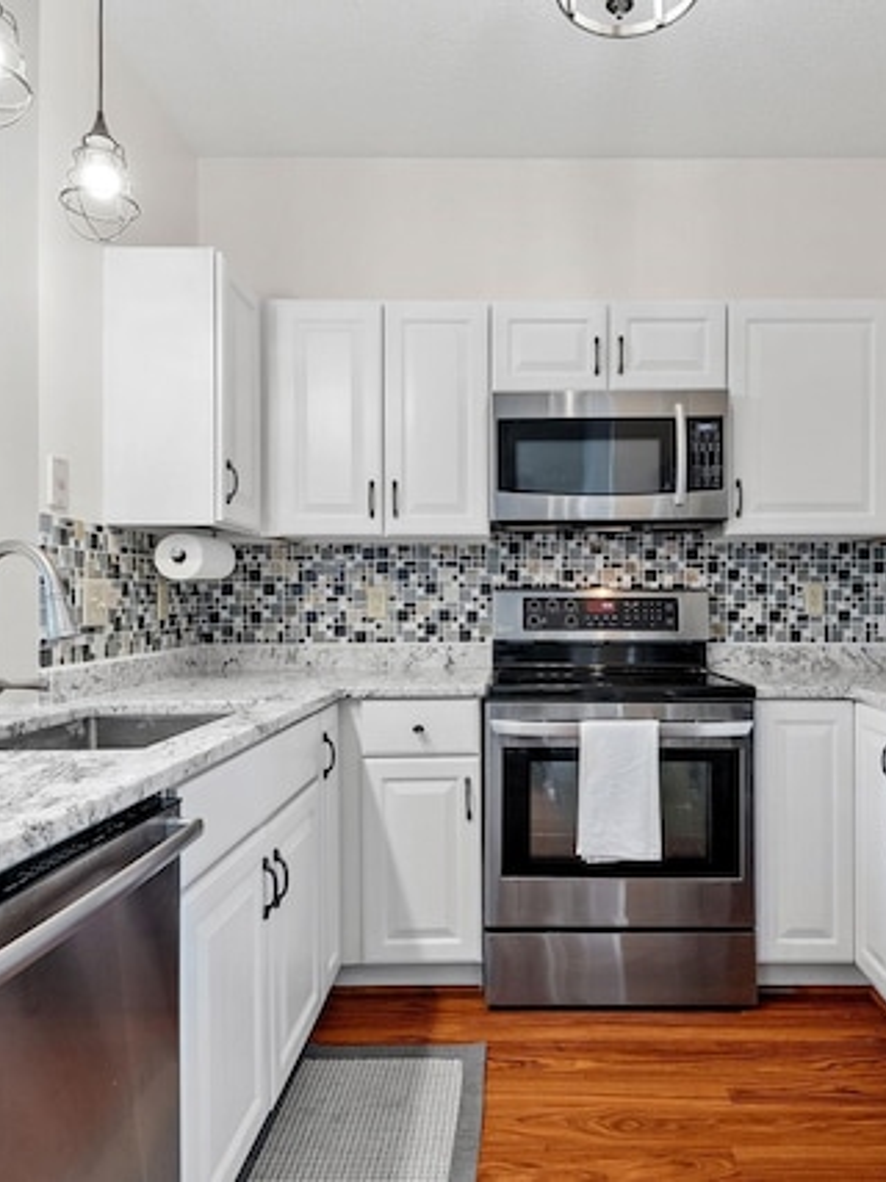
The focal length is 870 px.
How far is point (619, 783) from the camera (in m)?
2.375
